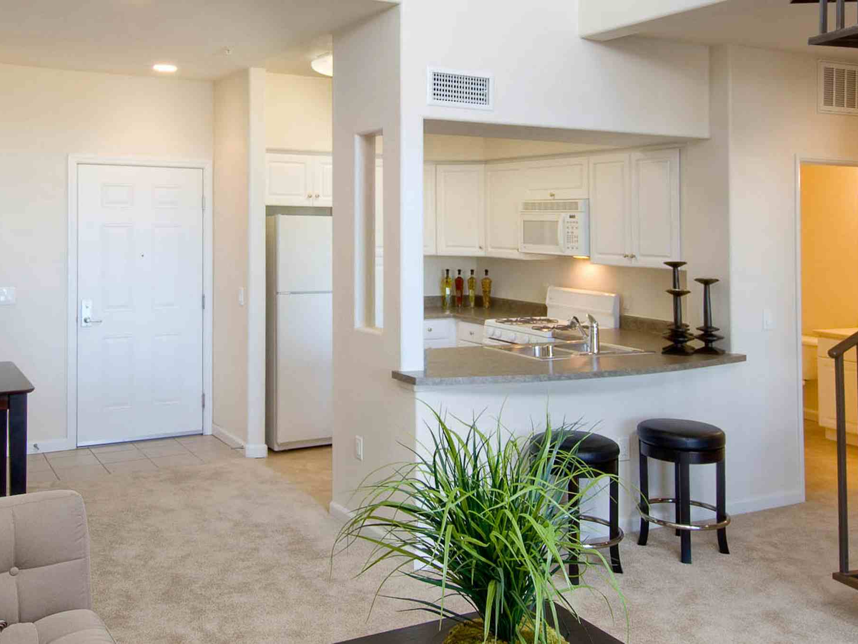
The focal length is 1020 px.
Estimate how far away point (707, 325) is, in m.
4.906
